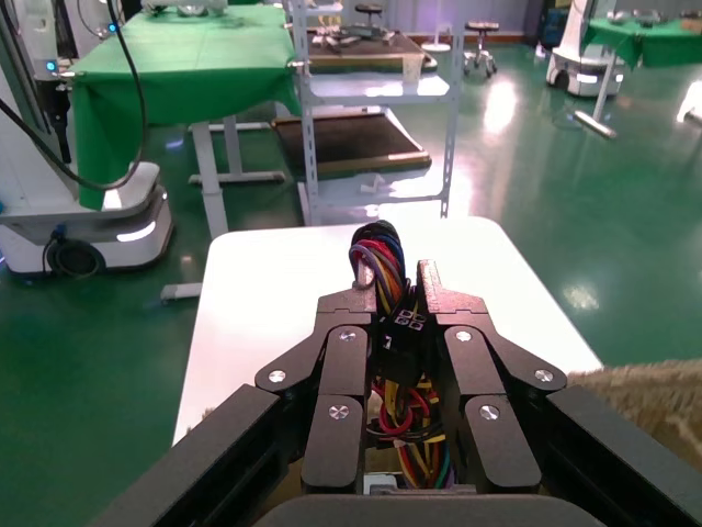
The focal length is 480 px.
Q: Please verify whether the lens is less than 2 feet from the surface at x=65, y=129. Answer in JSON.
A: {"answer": false}
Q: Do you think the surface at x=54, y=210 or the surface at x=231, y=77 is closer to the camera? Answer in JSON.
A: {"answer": "surface at x=231, y=77"}
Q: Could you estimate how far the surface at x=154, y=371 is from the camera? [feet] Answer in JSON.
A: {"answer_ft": 5.1}
